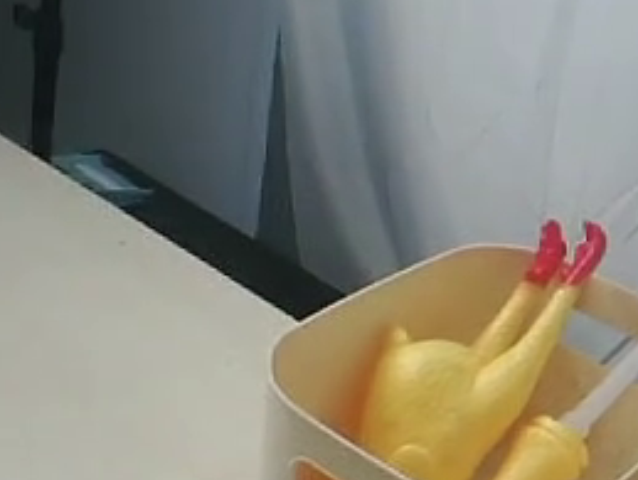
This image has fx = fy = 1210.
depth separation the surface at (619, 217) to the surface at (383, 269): 323 millimetres
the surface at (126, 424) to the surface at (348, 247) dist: 498 millimetres
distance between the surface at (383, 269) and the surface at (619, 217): 360 millimetres
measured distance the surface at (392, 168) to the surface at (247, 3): 291 millimetres
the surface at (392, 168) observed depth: 1089 millimetres
